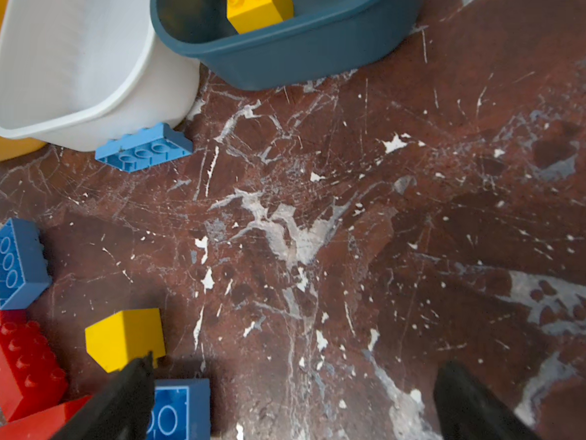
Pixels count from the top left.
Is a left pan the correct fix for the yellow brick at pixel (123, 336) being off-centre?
yes

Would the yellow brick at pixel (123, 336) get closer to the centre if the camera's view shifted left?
yes

